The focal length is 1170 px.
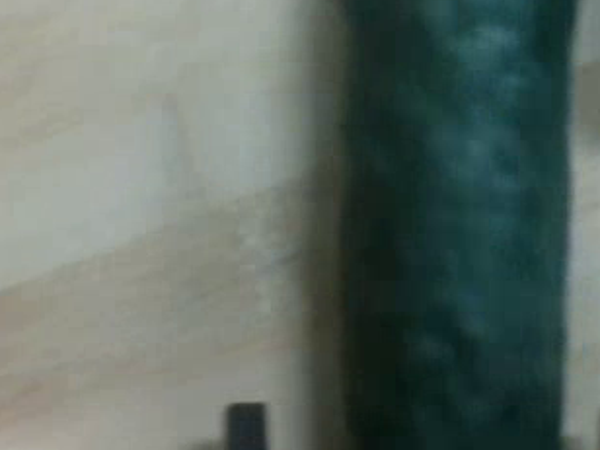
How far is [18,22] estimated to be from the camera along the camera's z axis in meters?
0.221

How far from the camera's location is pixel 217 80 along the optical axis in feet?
0.727

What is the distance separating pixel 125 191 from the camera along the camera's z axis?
0.220m

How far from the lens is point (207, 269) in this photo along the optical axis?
220mm

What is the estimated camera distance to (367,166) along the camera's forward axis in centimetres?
19.3

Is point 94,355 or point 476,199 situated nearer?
point 476,199

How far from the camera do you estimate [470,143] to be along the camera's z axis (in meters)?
0.179

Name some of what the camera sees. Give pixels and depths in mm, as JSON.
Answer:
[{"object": "cucumber", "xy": [464, 172], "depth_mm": 179}]

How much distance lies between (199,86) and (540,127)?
6.8cm

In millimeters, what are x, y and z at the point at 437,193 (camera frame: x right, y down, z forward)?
(21, -5, 180)

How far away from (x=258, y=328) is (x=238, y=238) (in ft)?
0.057

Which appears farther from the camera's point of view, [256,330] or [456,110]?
[256,330]

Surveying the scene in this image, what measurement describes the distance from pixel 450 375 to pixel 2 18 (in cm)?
10.8

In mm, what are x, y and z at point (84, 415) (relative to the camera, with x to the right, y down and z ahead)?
(-40, 36, 218)

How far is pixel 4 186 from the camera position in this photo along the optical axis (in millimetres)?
220

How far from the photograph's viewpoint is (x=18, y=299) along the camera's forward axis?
0.219m

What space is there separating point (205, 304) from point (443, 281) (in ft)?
0.184
